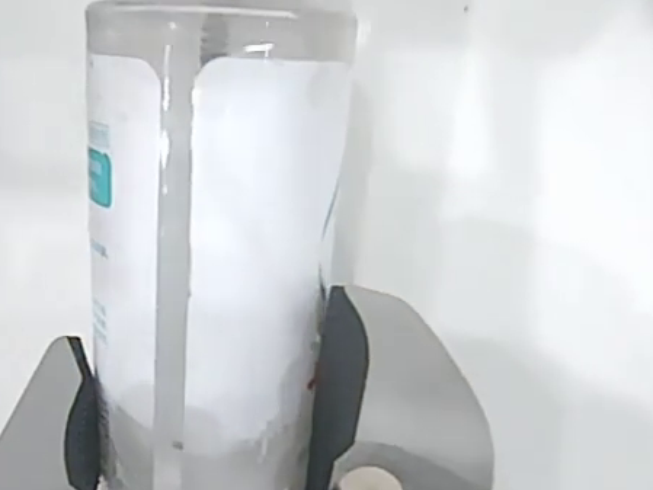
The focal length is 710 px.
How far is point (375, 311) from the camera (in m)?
0.104
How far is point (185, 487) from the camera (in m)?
0.104
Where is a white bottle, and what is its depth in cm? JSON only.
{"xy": [218, 74], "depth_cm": 8.4}
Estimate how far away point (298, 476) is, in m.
0.110
